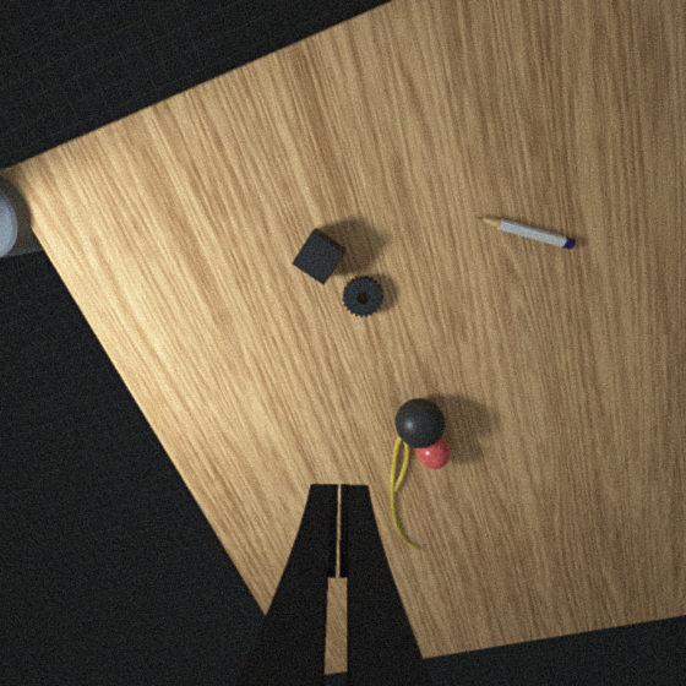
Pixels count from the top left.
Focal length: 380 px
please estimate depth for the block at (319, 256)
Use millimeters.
362 millimeters

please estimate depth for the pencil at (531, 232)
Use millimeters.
373 millimeters

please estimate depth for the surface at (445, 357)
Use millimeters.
435 millimeters

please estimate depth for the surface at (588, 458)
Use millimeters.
479 millimeters

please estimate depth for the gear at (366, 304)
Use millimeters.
401 millimeters

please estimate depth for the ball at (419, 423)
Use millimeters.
409 millimeters

